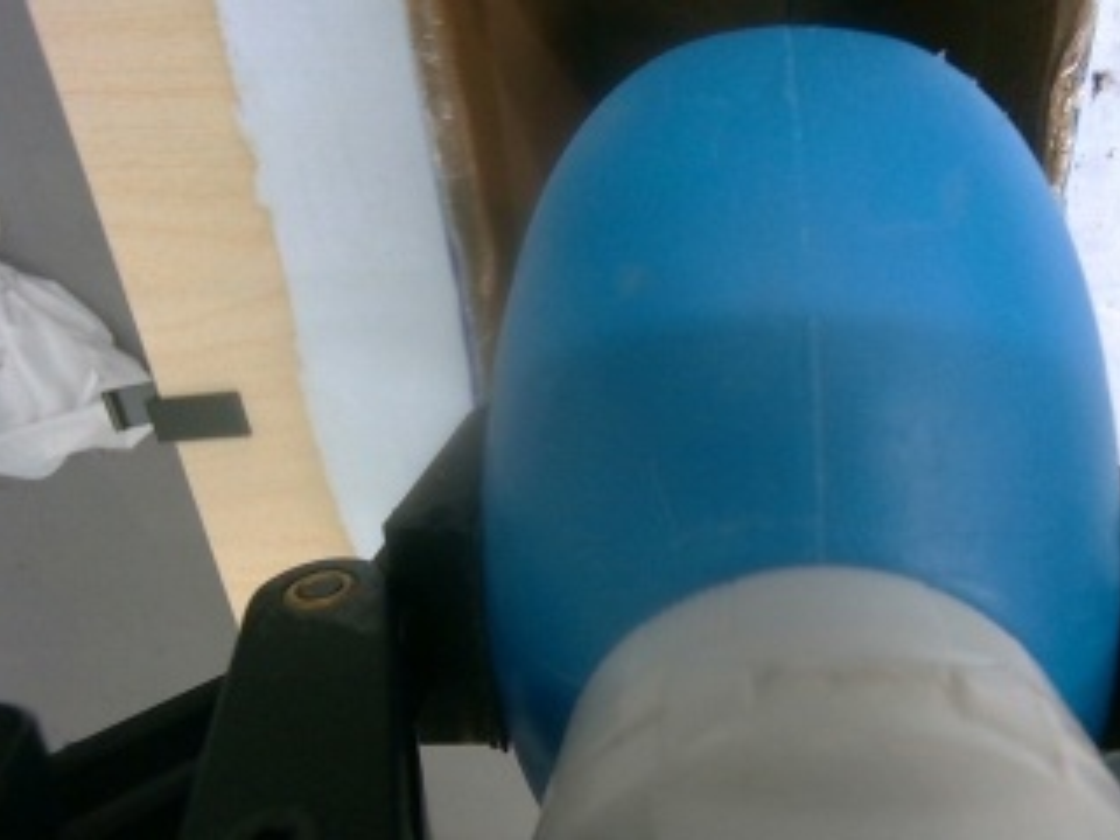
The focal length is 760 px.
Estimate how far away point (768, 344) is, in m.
0.068
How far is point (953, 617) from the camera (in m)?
0.062
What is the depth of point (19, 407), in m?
1.025
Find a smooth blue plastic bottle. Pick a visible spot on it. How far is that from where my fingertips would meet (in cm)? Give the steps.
Where the fingertips would meet: at (740, 471), depth ≈ 11.4 cm
Smooth blue plastic bottle: at (799, 369), depth ≈ 6.7 cm
Forward = object depth − fingertip depth = 6.7 − 11.4 = -4.7 cm
Right of the fingertips ≈ 0.1 cm
Down from the fingertips ≈ -1.2 cm
Straight-line distance = √(forward² + right² + down²) = √((-4.7)² + 0.1² + (-1.2)²) = 4.9 cm
